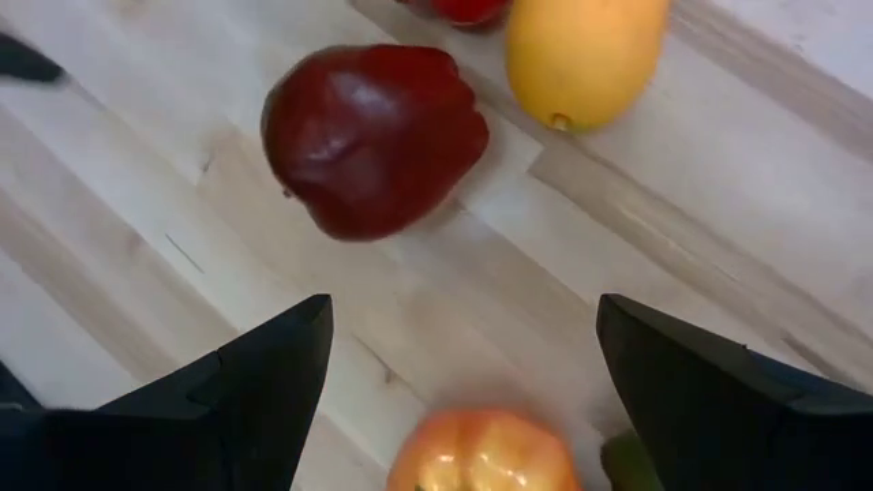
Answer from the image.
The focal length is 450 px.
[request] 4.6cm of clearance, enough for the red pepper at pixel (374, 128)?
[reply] no
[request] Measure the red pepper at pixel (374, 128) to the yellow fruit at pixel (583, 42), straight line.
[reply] approximately 7.6cm
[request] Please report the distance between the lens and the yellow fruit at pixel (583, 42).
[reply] approximately 14.8cm
